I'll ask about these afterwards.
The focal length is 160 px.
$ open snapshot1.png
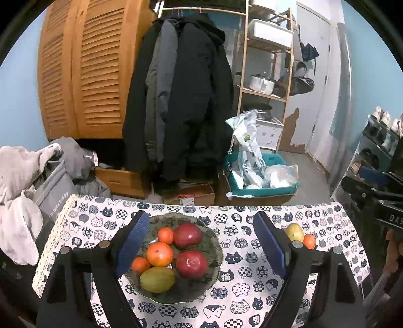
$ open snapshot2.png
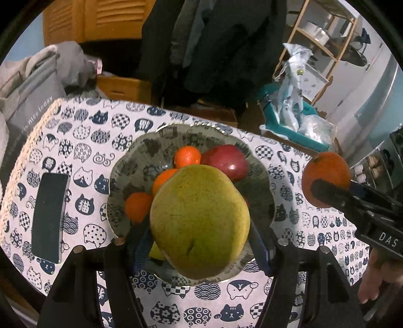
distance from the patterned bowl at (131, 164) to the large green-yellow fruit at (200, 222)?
21.1 centimetres

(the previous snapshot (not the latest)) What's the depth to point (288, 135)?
166.0 centimetres

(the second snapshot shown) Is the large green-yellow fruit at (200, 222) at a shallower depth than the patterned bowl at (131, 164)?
Yes

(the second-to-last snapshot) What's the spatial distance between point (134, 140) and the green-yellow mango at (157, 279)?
53.7 centimetres

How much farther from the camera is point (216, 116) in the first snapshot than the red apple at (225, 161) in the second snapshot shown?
39.3 centimetres

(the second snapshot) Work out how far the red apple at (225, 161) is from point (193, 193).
14.3 centimetres

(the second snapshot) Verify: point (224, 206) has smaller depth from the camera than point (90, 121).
Yes

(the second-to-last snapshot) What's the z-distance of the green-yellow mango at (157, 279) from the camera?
25.4 centimetres

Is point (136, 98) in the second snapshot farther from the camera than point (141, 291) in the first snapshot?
Yes

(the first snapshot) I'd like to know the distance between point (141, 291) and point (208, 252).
20.0 centimetres

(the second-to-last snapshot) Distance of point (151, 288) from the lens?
24.2 centimetres

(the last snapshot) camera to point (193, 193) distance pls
8.2 centimetres

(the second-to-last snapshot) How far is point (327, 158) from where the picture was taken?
142.3 centimetres

